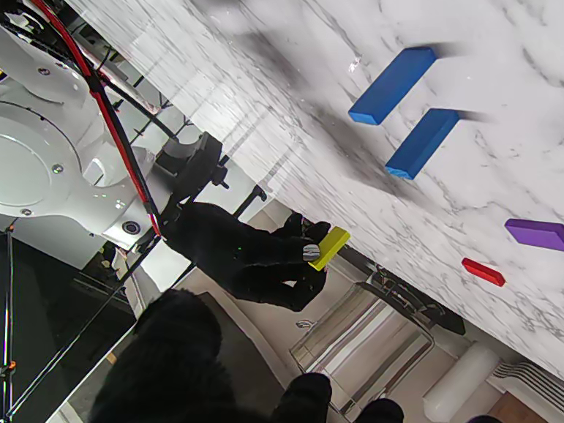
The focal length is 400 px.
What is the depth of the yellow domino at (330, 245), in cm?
36.6
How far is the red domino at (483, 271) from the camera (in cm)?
39.1
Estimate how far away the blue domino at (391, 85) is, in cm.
18.6
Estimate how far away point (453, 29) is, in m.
0.165
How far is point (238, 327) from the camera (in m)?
1.056
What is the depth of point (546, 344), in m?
0.490
